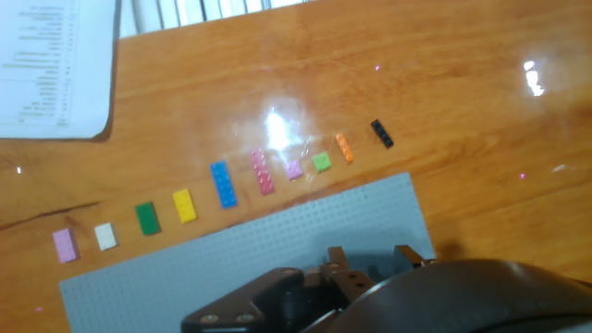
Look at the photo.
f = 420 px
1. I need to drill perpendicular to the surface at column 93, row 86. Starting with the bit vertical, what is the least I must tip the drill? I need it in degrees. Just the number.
3
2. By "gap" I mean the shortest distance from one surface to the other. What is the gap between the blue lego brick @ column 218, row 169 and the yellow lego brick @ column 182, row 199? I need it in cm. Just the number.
2.7
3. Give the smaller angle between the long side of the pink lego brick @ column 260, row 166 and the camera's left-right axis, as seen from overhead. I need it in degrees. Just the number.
71
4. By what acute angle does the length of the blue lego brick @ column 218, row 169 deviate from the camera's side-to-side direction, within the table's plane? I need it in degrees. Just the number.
72
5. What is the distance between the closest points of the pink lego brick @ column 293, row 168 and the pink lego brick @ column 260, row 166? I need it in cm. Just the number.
1.7
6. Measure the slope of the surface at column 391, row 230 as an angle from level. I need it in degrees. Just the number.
1
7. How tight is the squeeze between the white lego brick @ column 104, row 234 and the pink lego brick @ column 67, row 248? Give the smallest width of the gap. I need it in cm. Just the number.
2.3
